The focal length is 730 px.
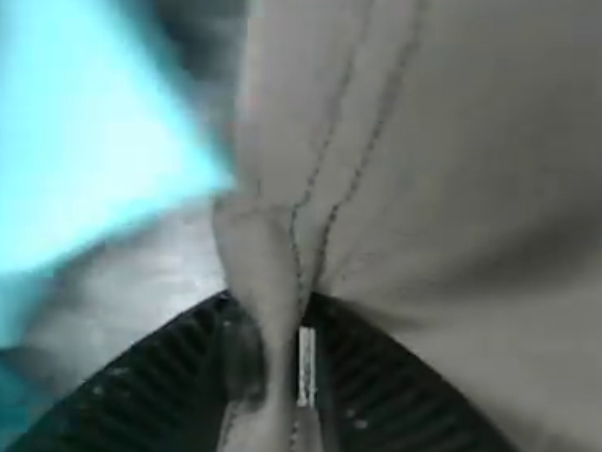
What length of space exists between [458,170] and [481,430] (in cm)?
4.5

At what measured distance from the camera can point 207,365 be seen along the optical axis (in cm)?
10.5

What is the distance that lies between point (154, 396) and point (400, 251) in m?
0.05

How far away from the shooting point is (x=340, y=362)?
0.347 ft

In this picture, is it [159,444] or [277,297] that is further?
[277,297]

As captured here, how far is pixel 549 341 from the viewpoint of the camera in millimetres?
136

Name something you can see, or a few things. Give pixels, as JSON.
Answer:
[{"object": "olive shirt", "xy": [572, 109]}]

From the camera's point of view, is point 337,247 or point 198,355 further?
point 337,247

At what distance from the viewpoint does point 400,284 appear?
0.435ft

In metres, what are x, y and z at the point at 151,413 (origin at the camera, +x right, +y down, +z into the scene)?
(-0.019, 0.023, 0.095)

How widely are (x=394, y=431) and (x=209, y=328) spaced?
0.03 metres

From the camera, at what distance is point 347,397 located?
9.9 cm

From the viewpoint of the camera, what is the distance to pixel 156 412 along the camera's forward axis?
0.10 meters

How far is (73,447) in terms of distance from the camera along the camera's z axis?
0.293 ft

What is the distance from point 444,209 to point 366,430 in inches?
1.82

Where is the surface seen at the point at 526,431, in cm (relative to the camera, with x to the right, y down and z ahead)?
(4.1, 3.8, 14.0)

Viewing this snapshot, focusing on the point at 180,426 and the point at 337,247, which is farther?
the point at 337,247

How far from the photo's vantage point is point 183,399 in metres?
0.10
